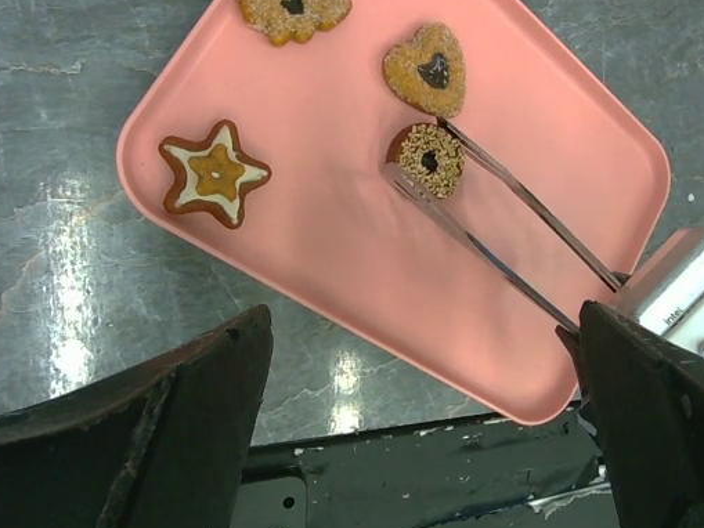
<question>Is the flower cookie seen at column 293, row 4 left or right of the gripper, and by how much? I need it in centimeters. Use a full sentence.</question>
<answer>To be in line with the flower cookie seen at column 293, row 4, the fingertips should slide 6.6 cm to the left.</answer>
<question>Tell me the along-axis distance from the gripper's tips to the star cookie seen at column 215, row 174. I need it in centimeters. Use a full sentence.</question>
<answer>Along the tool axis, the star cookie seen at column 215, row 174 sits beyond the tool tip by 11.0 cm.</answer>
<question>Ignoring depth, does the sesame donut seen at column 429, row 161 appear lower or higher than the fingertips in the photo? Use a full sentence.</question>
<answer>The sesame donut seen at column 429, row 161 is higher in the photo.</answer>
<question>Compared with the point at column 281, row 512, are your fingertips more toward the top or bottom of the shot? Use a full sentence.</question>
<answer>The fingertips are nearer the top of the shot than the point at column 281, row 512.</answer>
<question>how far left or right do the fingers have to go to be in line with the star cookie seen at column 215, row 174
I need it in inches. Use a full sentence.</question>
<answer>Taken left-right from the claw, the star cookie seen at column 215, row 174 is located 3.9 in to the left.</answer>
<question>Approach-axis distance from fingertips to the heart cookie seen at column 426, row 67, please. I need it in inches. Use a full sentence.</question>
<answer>Projected onto the approach axis, the distance from the fingertips to the heart cookie seen at column 426, row 67 comes to 7.6 in.</answer>
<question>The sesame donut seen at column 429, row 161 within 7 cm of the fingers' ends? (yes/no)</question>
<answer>no</answer>
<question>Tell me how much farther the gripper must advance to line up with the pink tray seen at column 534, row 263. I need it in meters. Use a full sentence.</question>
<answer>The pink tray seen at column 534, row 263 lies ahead of the gripper tips, along the gripper axis, by 0.144 m.</answer>
